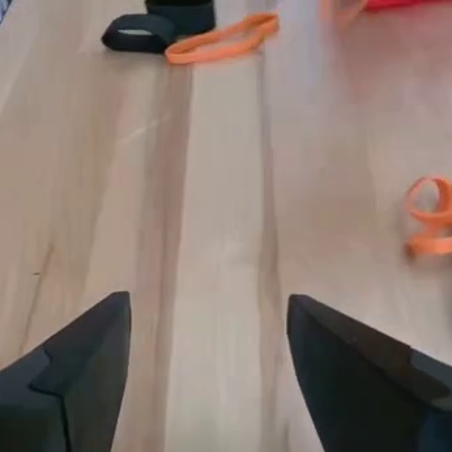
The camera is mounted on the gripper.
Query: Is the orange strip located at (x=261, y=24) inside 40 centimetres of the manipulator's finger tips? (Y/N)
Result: Y
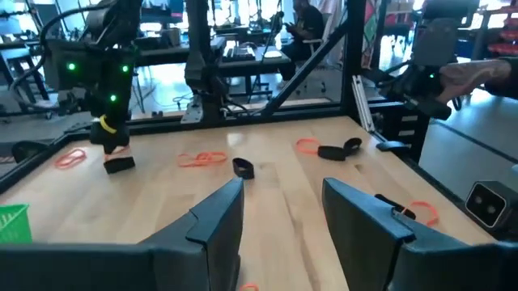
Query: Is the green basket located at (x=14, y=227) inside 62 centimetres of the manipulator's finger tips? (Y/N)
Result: Y
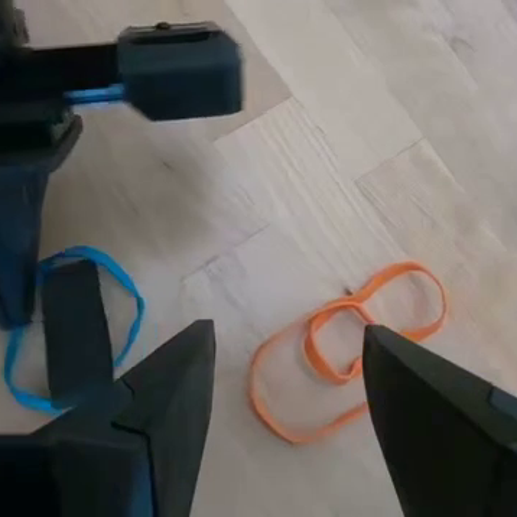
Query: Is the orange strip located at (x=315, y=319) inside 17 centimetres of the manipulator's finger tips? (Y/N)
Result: Y
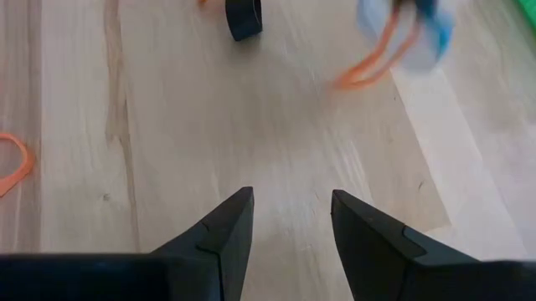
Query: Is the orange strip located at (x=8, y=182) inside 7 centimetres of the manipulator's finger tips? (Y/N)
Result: N
